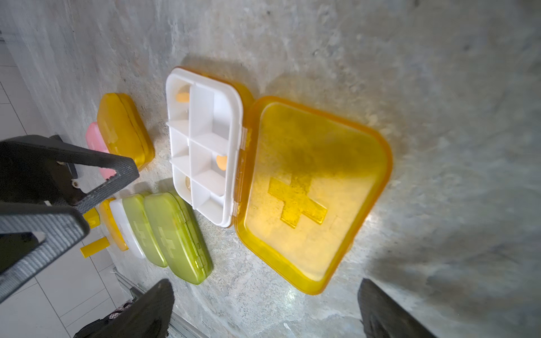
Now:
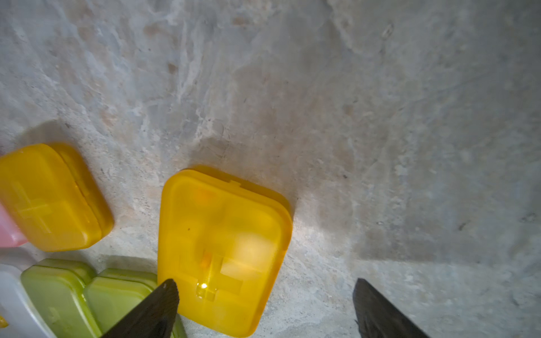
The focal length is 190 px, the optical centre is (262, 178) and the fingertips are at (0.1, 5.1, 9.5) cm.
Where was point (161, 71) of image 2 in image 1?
[147, 2]
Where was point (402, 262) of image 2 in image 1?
[357, 98]
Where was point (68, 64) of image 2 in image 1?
[116, 32]
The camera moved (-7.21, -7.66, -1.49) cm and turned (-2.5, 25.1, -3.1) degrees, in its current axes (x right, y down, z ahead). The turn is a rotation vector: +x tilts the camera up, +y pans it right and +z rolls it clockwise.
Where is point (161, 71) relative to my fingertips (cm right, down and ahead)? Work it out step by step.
Same point in image 1: (147, 2)
Lens distortion: small
Without the rotation = (147, 2) rotated by (2.5, -25.1, 3.1) degrees = (-18, -130)
Parallax in y = -130 − 71 = -201 px
Pixels from centre = -130 − 178 = -308 px
Depth = (focal length × move down − pixels from centre × move ahead) / parallax = (190 × (-7.66) − (-308) × (-1.49)) / (-201) = (-1455.4 − 458.92) / (-201) = -1914.32 / (-201) = 9.5 cm
Right of the camera ≈ -5.0 cm
Down from the camera ≈ -5.0 cm
Offset = (right, down, depth) − fingertips = (-5.0, -5.0, 9.5) − (0.1, 5.1, 9.5) = (-5.1, -10.1, 0.0) cm
Between the fingers? no
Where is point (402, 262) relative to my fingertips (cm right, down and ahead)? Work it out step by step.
Same point in image 1: (357, 98)
Lens distortion: small
Without the rotation = (357, 98) rotated by (2.5, -25.1, 3.1) degrees = (272, 100)
Parallax in y = 100 − 262 = -162 px
Pixels from centre = 100 − 178 = -78 px
Depth = (focal length × move down − pixels from centre × move ahead) / parallax = (190 × (-7.66) − (-78) × (-1.49)) / (-162) = (-1455.4 − 116.22) / (-162) = -1571.62 / (-162) = 9.7 cm
Right of the camera ≈ 7.3 cm
Down from the camera ≈ 4.0 cm
Offset = (right, down, depth) − fingertips = (7.3, 4.0, 9.7) − (0.1, 5.1, 9.5) = (7.2, -1.1, 0.2) cm
Between the fingers? no
